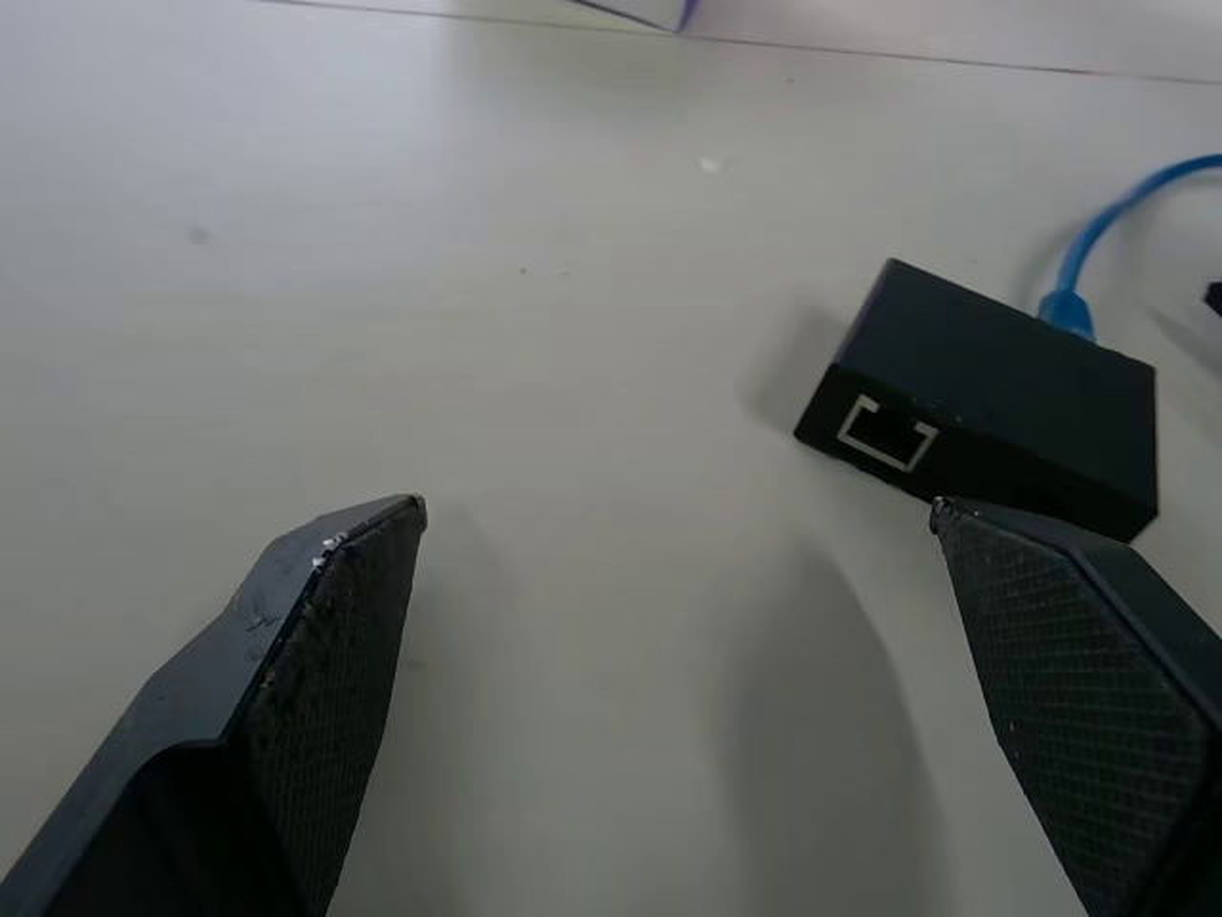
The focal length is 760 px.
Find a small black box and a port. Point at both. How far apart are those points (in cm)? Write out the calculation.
Small black box: at (951, 396), depth ≈ 12.6 cm
Port: at (875, 430), depth ≈ 13.2 cm
Gap in the image plane ≈ 1.2 cm
Depth gap = 13.2 - 12.6 = 0.6 cm
Distance = √(gap in the image plane² + depth gap²) = √(1.2² + 0.6²) = 1.3 cm
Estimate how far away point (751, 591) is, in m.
0.119
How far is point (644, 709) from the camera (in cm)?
10.4
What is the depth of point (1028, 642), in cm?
7.8
